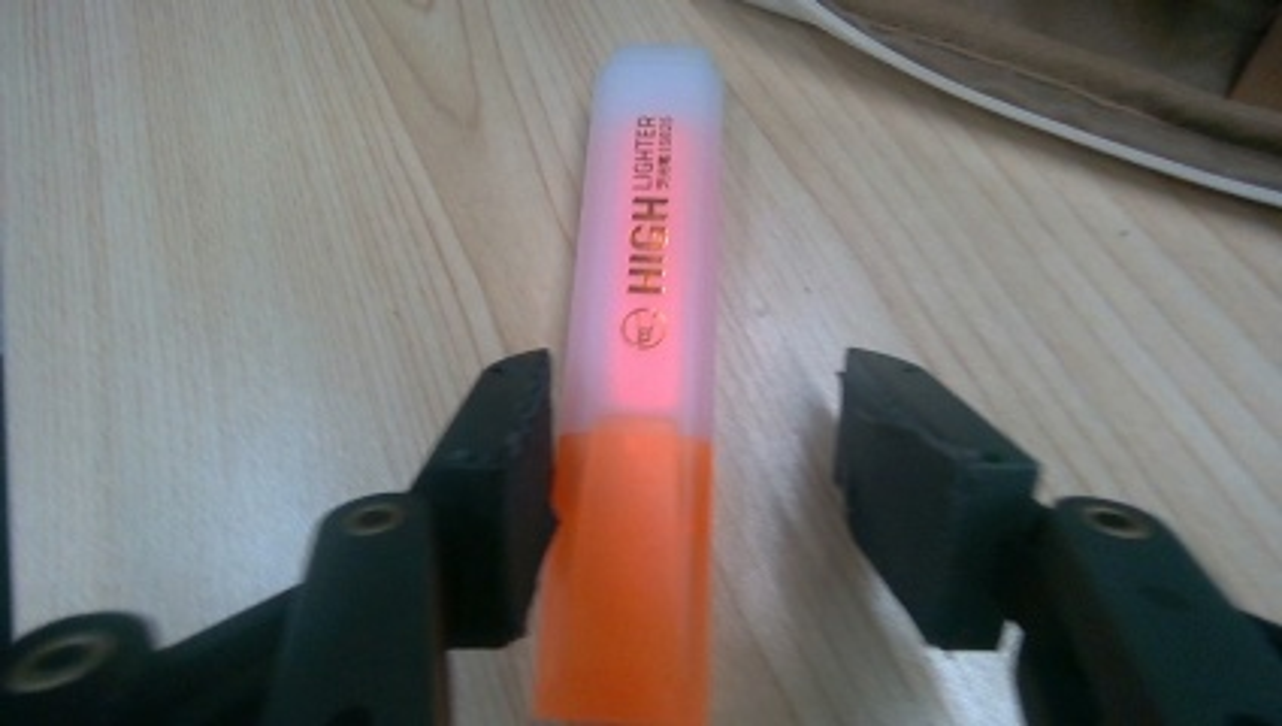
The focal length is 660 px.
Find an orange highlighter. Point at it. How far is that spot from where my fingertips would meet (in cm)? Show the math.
Where the fingertips would meet: pixel (691, 400), depth ≈ 11.2 cm
Orange highlighter: pixel (624, 597), depth ≈ 7.7 cm
Ahead = object depth − fingertip depth = 7.7 − 11.2 = -3.5 cm
Right of the fingertips ≈ -1.1 cm
Down from the fingertips ≈ 2.1 cm
Distance = √(ahead² + right² + down²) = √((-3.5)² + (-1.1)² + 2.1²) = 4.2 cm
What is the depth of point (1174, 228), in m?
0.125
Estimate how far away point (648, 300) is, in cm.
9.1
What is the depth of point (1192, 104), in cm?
12.5
